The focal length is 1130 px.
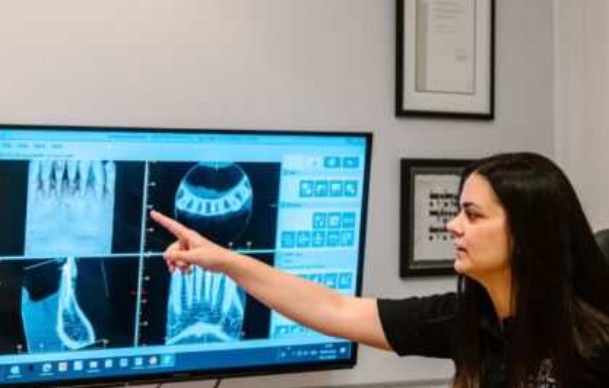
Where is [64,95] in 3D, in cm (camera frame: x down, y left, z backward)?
(-23, 56, -262)

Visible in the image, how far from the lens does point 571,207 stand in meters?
2.17

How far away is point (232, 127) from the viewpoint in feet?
9.31

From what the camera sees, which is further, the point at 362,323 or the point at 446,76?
the point at 446,76

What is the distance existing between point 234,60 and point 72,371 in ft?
2.95

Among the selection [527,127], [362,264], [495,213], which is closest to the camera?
[495,213]

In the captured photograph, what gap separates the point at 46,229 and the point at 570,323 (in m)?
1.05

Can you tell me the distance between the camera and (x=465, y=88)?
3.17 m

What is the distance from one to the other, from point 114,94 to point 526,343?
3.77 feet

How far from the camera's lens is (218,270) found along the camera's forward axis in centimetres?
238

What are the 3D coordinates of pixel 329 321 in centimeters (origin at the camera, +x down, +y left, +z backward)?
(28, -5, -245)

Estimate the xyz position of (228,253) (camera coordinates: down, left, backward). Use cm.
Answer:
(12, 16, -239)

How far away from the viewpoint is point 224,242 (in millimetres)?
2513

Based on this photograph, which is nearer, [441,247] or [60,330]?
[60,330]

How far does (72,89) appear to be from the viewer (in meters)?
2.63

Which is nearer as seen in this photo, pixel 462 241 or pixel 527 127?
pixel 462 241

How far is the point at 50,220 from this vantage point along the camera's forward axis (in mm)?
2318

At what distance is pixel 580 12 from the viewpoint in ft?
10.8

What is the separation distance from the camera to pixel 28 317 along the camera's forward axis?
2.31 meters

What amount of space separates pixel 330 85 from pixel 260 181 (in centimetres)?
52

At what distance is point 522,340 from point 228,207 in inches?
28.9

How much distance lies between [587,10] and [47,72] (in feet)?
5.10

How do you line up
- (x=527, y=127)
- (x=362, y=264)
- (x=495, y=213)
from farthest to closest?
1. (x=527, y=127)
2. (x=362, y=264)
3. (x=495, y=213)
